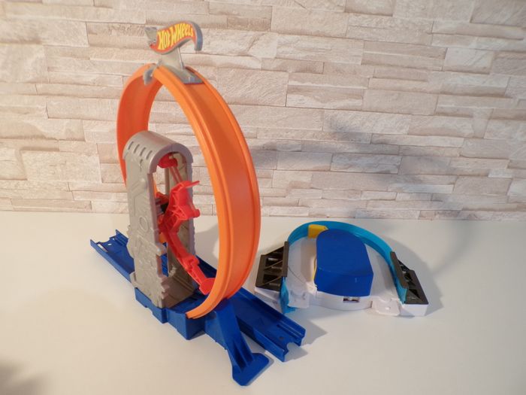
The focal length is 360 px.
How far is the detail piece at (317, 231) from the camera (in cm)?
55.1
